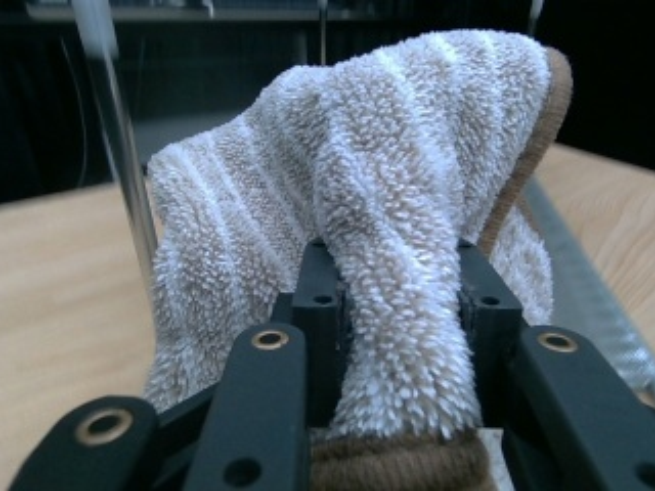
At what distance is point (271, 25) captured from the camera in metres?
1.276

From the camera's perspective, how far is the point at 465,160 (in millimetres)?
102

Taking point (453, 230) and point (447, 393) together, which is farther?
point (453, 230)

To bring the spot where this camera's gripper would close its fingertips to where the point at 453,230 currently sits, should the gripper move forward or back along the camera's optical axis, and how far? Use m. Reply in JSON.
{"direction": "back", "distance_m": 0.018}

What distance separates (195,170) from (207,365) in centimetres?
6.0

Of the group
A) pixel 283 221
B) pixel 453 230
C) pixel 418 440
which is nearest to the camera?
pixel 418 440

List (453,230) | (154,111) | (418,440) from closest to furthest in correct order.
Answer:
(418,440), (453,230), (154,111)

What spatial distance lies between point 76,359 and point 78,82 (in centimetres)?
154.2

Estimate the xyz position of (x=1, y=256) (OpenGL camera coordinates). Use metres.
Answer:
(-0.250, -0.009, -0.348)

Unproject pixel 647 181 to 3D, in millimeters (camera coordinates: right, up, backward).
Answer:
(382, 77, -512)

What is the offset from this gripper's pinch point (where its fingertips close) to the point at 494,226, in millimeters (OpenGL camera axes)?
(32, 13, -8)

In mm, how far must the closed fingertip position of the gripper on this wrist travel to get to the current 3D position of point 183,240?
52

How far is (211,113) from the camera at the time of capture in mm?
1922

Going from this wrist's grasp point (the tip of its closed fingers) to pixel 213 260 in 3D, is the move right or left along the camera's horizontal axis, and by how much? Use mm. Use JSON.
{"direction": "left", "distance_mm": 43}

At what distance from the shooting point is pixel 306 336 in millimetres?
78

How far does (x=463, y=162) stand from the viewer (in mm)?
103

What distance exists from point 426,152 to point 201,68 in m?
1.942

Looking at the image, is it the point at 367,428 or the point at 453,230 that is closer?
the point at 367,428

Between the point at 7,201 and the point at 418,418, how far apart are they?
5.543ft

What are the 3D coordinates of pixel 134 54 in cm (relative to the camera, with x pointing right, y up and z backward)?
(-69.6, 69.0, -162.3)

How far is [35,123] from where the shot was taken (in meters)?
1.481

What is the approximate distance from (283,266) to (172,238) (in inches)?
1.20

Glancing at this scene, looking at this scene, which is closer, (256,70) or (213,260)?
(213,260)

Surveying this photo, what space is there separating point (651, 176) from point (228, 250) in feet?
1.954

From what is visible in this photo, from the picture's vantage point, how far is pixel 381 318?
81 millimetres

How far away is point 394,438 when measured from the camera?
0.071 m

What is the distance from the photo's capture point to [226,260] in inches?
4.51
